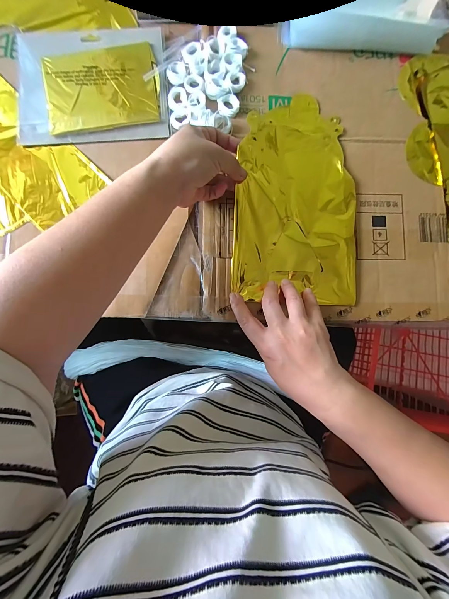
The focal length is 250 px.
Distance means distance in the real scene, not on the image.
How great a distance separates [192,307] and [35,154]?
0.294m

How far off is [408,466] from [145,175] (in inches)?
14.45

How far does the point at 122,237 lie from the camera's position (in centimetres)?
21.5

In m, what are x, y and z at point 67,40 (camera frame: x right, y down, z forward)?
(-0.220, -0.361, 0.343)

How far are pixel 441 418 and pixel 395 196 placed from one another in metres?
0.701

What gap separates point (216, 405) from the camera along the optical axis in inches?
12.68

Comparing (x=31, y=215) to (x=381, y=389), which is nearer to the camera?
(x=31, y=215)

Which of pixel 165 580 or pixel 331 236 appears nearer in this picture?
pixel 165 580

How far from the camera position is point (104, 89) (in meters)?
0.332

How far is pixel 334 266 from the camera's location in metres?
0.318

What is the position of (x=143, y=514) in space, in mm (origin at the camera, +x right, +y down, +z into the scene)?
(-50, 134, 153)

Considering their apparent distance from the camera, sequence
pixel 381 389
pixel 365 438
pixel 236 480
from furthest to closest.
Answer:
pixel 381 389 > pixel 365 438 > pixel 236 480

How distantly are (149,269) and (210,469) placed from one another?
22.4 cm

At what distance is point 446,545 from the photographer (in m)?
0.210

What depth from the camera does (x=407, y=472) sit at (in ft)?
0.772

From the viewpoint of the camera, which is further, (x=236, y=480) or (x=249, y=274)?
(x=249, y=274)

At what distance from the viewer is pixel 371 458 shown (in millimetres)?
250

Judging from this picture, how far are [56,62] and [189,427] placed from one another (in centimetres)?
50.8

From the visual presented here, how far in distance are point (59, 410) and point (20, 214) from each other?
65.9cm

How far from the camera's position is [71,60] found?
338 millimetres

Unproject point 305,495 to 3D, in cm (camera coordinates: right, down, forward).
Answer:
(6.2, 15.1, 18.9)

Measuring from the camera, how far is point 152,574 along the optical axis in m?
0.135

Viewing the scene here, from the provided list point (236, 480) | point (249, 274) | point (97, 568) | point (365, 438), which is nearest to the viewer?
point (97, 568)
